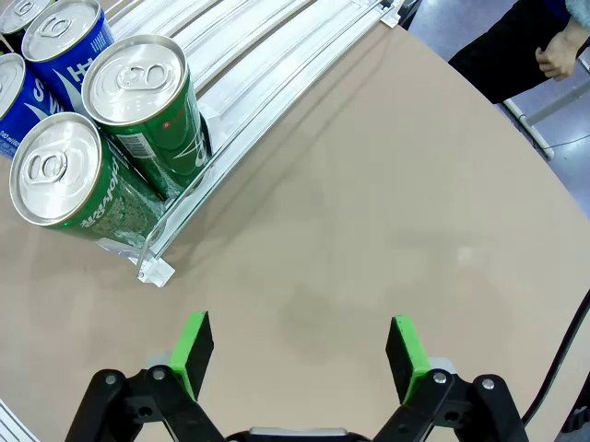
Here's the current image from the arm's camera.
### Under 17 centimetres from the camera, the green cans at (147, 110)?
Yes.

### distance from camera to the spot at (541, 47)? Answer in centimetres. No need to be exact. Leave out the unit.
52

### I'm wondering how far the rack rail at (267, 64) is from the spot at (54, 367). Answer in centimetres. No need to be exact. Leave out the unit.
34

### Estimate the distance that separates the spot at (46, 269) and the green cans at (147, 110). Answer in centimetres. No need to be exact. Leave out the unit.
21

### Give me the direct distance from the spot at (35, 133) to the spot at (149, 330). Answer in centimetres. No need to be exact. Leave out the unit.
18

